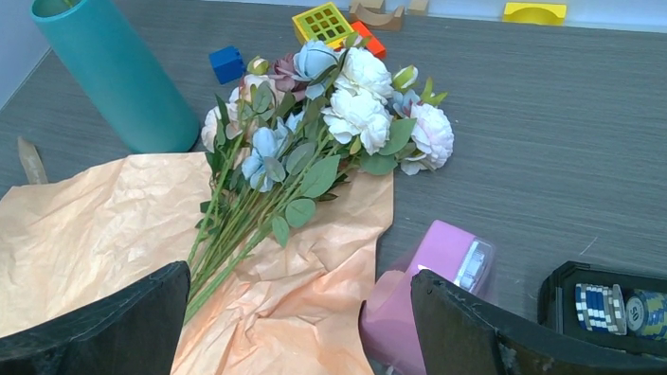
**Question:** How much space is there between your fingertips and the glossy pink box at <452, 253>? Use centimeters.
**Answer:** 11.1 centimeters

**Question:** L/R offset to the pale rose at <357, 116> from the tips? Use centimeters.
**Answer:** right 5.4 centimeters

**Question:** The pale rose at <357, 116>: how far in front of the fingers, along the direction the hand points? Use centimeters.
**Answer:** 26.4 centimeters

